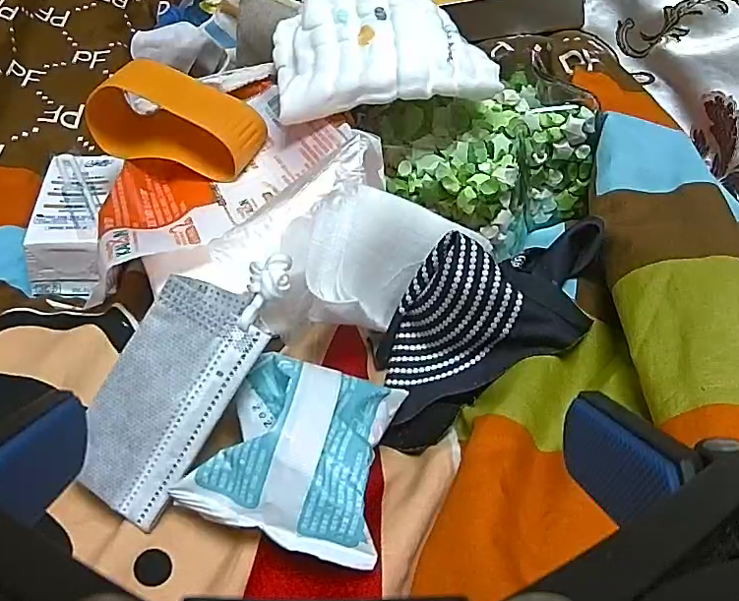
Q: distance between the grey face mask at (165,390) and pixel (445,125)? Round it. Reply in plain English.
It comes to 9 inches.
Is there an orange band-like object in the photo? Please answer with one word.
Yes
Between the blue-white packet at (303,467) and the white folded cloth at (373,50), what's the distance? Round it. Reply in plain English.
Around 9 inches.
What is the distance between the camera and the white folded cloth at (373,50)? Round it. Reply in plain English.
The white folded cloth at (373,50) sits about 16 inches away.
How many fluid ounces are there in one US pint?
There are 16 US fluid ounces in one US pint.
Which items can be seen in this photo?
The photo shows a grey face mask, a teal and white packet, a navy fabric item with white dotted lines, an orange band, a small white box, white cloths, a clear container of green and white pieces, and patterned fabric.
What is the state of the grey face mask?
The grey face mask is lying flat with its ear loops bunched together at one end.
